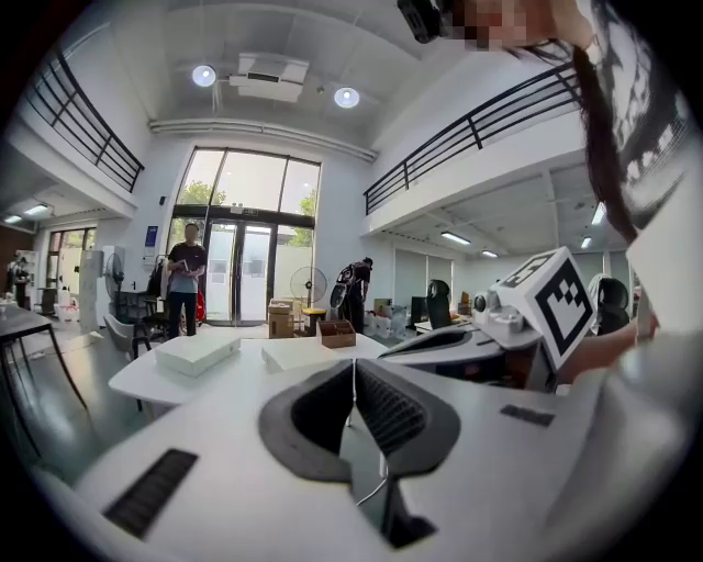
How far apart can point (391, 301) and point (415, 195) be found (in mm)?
2898

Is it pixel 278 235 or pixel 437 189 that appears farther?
pixel 278 235

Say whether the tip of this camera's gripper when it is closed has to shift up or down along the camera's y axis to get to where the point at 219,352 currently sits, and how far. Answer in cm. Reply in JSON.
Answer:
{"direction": "down", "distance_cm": 25.7}

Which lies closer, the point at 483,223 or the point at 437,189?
the point at 437,189

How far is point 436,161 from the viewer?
2.310m

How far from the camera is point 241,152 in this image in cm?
315.8

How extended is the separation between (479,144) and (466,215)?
1593mm

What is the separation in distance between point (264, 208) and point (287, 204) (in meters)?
0.562

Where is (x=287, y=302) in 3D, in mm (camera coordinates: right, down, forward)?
(-1343, 524, 3292)

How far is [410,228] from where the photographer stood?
4056mm

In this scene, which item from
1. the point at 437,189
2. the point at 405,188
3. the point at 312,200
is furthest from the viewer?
the point at 312,200

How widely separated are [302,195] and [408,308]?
4.385 metres

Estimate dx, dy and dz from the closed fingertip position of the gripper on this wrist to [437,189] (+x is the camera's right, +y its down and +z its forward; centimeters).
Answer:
(126.9, -136.6, 201.8)

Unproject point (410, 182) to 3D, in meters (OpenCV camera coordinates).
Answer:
(1.139, -1.848, 2.869)

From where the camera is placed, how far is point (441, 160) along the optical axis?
2.199 m

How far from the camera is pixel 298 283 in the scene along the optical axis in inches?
134.60

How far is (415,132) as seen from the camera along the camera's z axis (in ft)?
8.606

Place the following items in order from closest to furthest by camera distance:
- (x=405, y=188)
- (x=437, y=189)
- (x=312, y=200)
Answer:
(x=437, y=189)
(x=405, y=188)
(x=312, y=200)

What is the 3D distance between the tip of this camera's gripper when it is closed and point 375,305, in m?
4.365

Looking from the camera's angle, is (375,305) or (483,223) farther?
(375,305)

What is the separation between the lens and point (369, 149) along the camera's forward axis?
3.902m

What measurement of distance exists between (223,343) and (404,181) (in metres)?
3.631

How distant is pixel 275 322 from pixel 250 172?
3.627 m

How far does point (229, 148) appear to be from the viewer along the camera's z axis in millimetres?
2996

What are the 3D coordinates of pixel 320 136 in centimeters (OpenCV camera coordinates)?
(-77.4, -346.3, 329.8)

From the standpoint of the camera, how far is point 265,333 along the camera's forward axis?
303.5 centimetres

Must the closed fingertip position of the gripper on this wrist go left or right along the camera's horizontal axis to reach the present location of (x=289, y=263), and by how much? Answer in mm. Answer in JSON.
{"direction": "left", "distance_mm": 1479}
